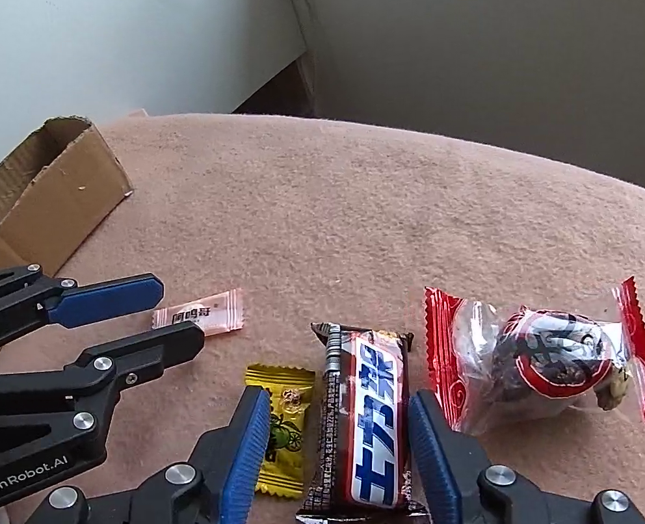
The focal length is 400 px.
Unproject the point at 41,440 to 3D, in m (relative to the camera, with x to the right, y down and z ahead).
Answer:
(-0.080, 0.048, 0.084)

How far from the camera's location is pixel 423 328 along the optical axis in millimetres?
152

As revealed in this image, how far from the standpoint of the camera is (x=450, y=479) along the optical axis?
0.237 ft

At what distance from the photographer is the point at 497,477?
0.068m

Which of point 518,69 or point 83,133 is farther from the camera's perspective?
point 518,69

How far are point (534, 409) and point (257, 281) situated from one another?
13.3cm

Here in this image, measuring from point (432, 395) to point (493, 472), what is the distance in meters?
0.039

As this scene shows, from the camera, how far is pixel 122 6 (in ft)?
1.283

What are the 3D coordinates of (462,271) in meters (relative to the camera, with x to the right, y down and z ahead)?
(0.060, 0.003, 0.164)

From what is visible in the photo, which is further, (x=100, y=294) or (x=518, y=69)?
(x=518, y=69)

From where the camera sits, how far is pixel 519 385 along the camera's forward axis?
0.104m

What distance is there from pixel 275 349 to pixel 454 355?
0.075 m

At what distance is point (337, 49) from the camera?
678mm

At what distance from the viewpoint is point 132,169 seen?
30.6 cm

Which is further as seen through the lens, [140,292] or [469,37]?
[469,37]

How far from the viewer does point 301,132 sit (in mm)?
261

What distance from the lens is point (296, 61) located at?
0.730 meters

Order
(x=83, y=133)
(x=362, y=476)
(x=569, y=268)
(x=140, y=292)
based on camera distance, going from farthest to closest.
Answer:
(x=83, y=133)
(x=140, y=292)
(x=569, y=268)
(x=362, y=476)

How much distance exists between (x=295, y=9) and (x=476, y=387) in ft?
2.452

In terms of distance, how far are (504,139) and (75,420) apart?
710 millimetres

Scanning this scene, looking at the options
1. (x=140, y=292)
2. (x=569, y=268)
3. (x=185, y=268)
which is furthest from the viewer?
(x=185, y=268)

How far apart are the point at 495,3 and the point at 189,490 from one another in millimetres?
638

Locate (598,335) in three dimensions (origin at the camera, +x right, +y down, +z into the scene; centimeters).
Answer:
(8.8, 2.1, 10.4)
